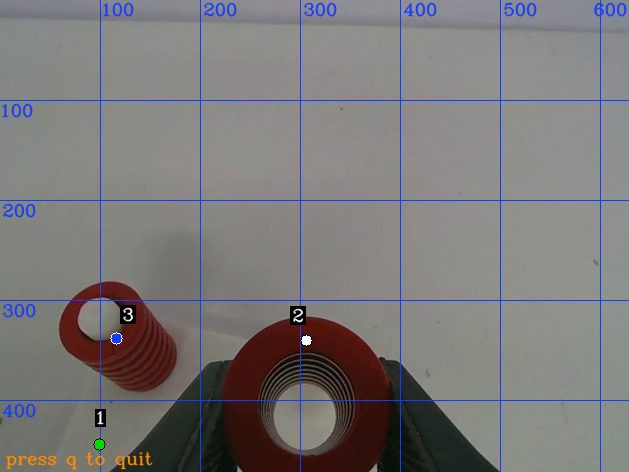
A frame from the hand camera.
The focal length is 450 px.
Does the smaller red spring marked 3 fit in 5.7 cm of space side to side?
Yes.
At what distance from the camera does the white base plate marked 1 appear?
18.9 cm.
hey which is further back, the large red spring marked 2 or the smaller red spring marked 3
The smaller red spring.
